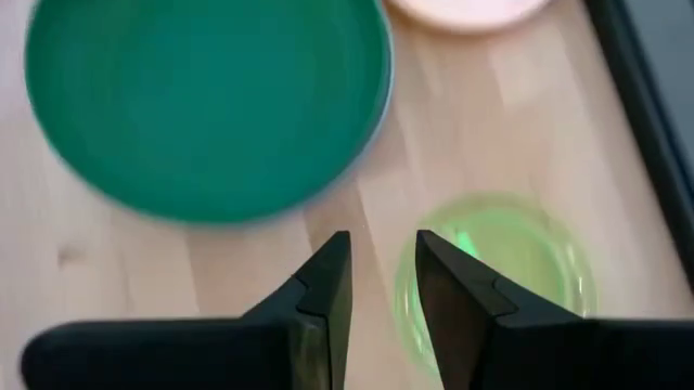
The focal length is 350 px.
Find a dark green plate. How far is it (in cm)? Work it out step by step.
Pixel: (206, 103)
Edge pixels: (34, 112), (384, 112)
Apparent size = 384 - 34 = 350 px
True size ~ 25.3 cm
Depth = focal length * true size / apparent size = 350 * 25.3 / 350 = 25.3 cm
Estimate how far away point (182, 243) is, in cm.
26.8
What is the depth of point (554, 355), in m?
0.043
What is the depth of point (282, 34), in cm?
27.5
